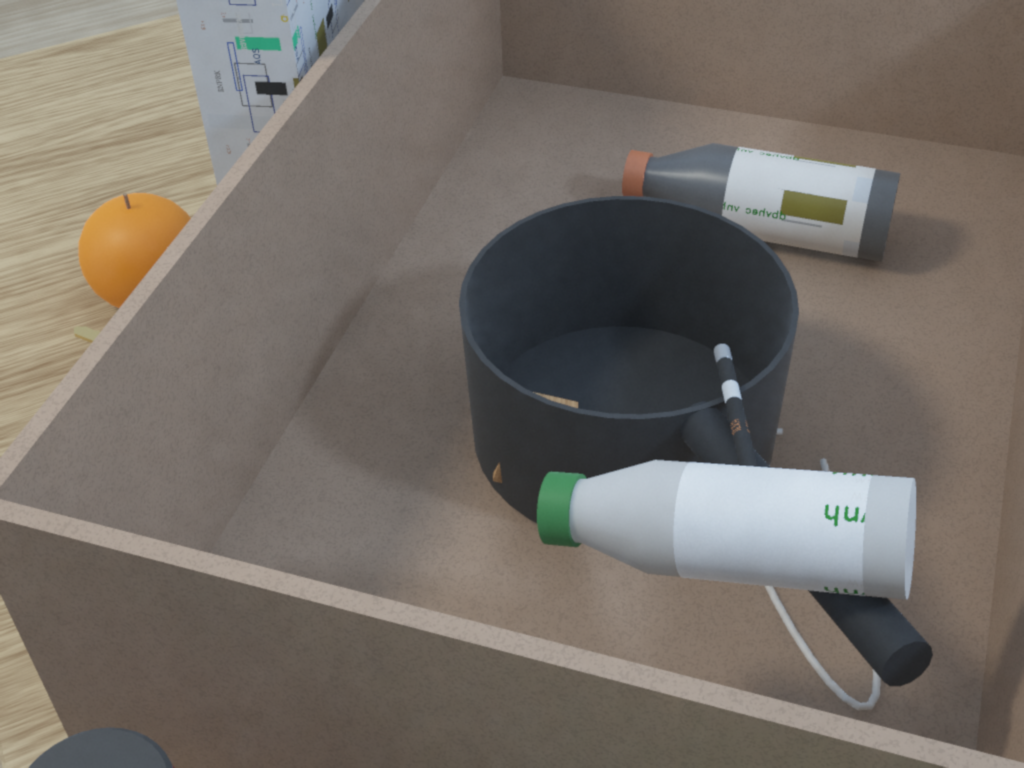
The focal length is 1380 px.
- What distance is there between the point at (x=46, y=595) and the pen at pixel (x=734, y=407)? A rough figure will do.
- approximately 30 cm
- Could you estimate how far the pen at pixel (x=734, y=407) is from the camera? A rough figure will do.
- approximately 62 cm
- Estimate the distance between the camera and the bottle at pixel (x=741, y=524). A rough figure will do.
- approximately 52 cm
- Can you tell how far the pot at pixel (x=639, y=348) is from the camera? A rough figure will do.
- approximately 80 cm
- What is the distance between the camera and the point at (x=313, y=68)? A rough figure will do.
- approximately 73 cm
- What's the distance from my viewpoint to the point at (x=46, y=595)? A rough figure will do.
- approximately 54 cm
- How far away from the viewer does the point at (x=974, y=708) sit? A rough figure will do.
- approximately 63 cm
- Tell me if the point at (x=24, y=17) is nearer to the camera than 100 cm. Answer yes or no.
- no
